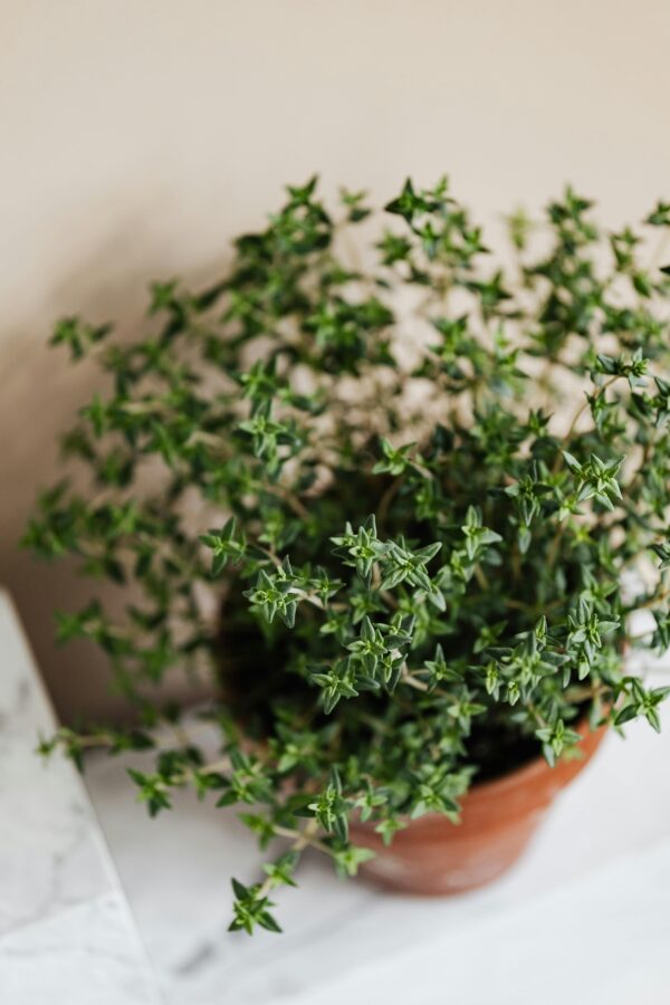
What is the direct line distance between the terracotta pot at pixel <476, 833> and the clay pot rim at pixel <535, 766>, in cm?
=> 2.8 centimeters
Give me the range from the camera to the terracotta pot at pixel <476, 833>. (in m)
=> 0.501 meters
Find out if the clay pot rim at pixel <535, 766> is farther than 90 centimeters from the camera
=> No
